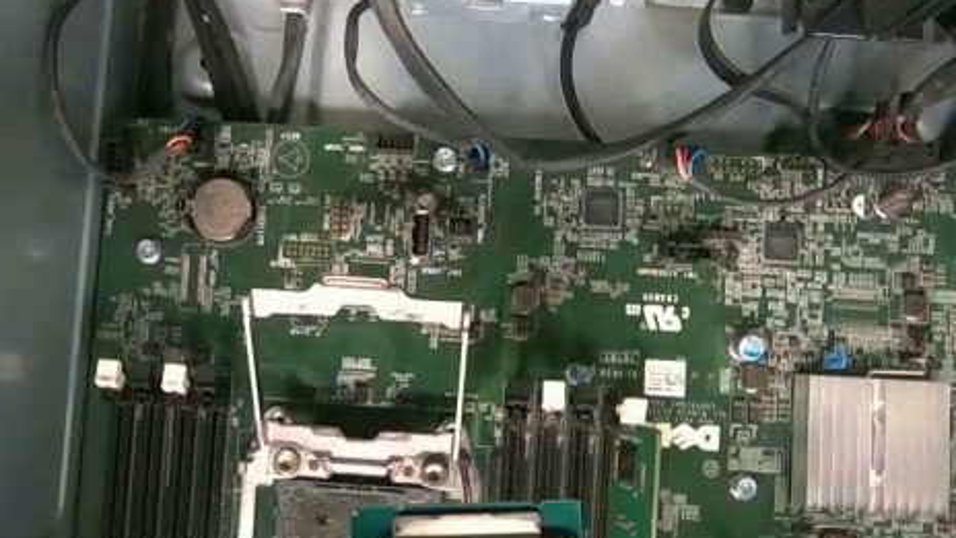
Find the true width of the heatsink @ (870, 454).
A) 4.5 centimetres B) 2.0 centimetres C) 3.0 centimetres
A
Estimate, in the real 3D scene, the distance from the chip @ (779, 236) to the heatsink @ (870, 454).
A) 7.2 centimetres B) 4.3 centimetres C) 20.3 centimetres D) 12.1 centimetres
A
